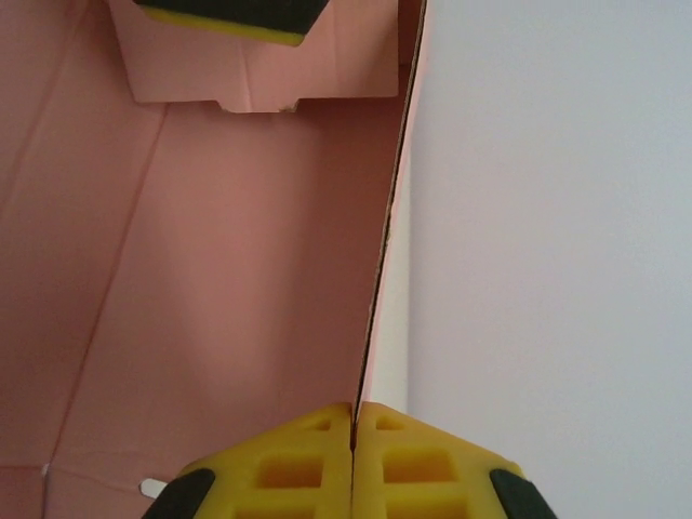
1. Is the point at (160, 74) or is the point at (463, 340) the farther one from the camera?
The point at (463, 340) is farther.
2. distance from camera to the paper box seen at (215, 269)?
About 6.4 inches.
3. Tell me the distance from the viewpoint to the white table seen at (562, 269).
It's about 19.6 inches away.
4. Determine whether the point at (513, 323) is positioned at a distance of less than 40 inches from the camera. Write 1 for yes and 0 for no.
1
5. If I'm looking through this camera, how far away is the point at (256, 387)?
Depth: 6.1 inches.
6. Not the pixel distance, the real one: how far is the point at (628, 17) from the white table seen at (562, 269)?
roughly 10.5 inches
